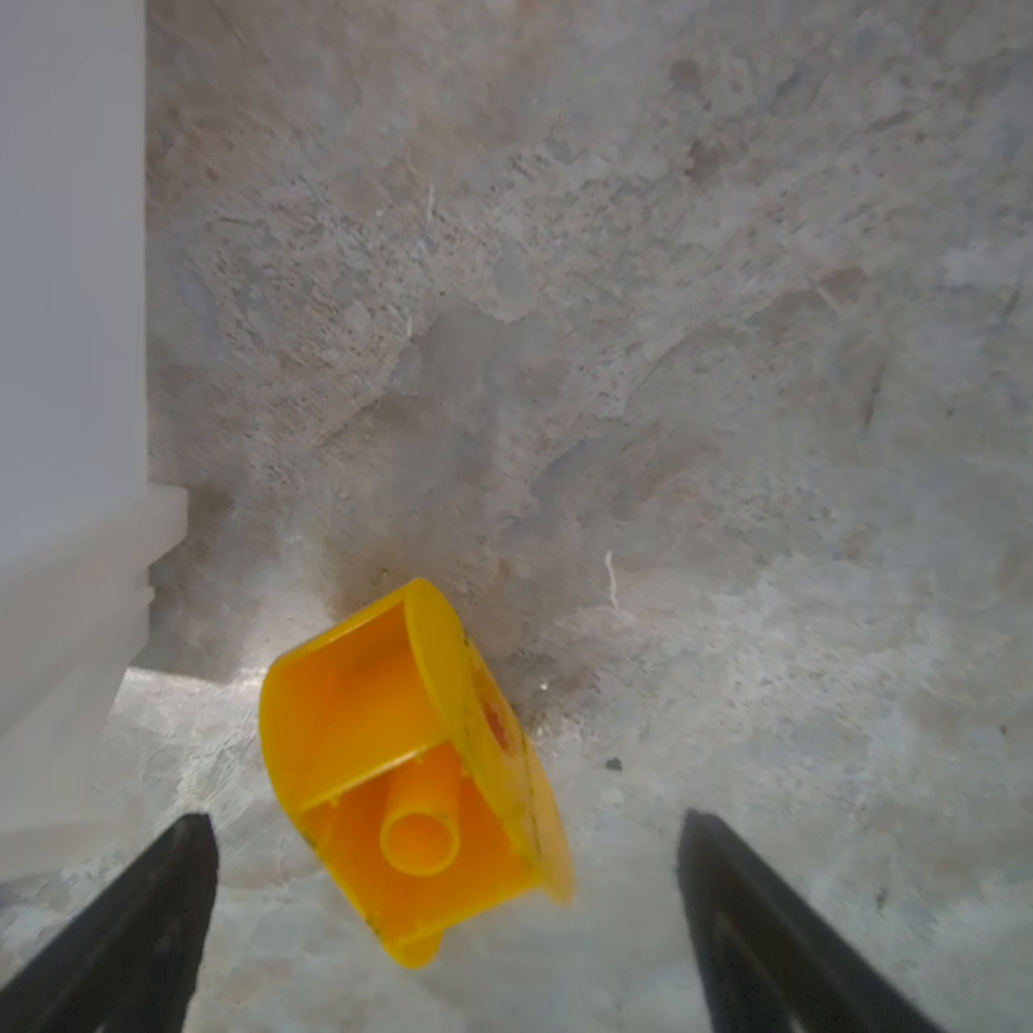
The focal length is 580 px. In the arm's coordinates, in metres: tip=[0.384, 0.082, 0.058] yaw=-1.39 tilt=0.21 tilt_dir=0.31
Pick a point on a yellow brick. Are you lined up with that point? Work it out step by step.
Yellow brick: at (380, 743)
Spot straight below the gripper: (443, 839)
Gap right in the image ≈ -0.010 m
Gap up in the image ≈ 0.015 m
Image right, in the arm's axes = (cos(yaw), sin(yaw)) = (cos(-1.39), sin(-1.39)) = (0.180, -0.984)
Image up, in the arm's axes = (-sin(yaw), cos(yaw)) = (0.984, 0.180)
Move = gap right × image right + gap up × image up = -0.010 × (0.180, -0.984) + 0.015 × (0.984, 0.180) = (0.013, 0.013) m
New position = tip + move = (0.384, 0.082) + (0.013, 0.013) = (0.397, 0.095) m
Length of the move = √(0.013² + 0.013²) = 0.018 m
Lined up (within 0.02 m)? 0.018 < 0.02, so yes
